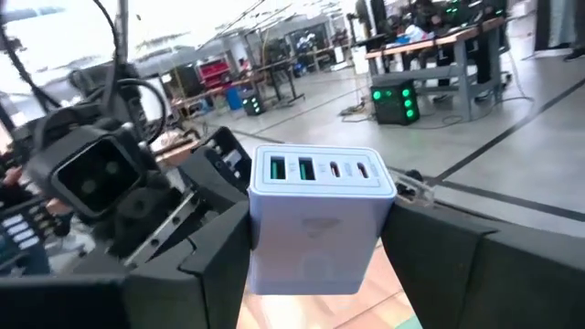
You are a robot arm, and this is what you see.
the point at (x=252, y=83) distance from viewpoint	5396 millimeters
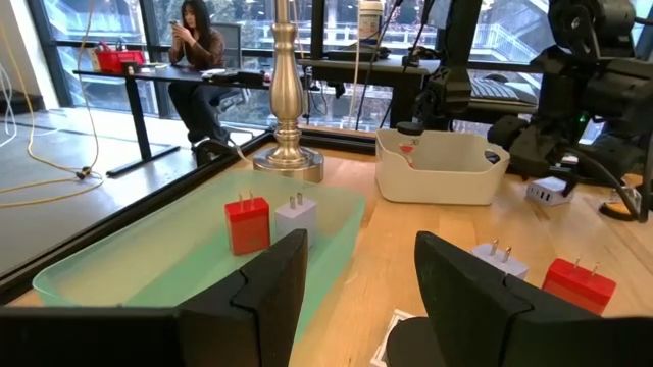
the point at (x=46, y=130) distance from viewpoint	3464 millimeters
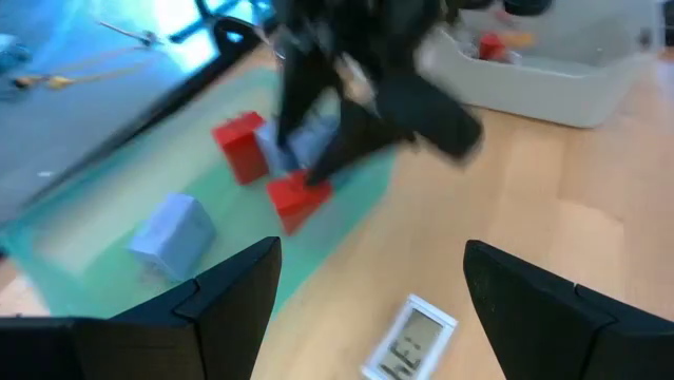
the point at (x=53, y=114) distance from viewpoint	2053 millimeters
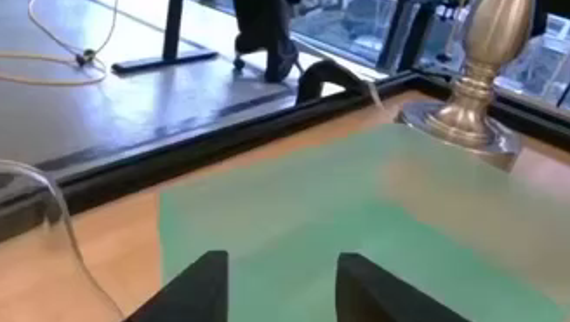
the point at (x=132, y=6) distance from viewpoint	3884 millimeters
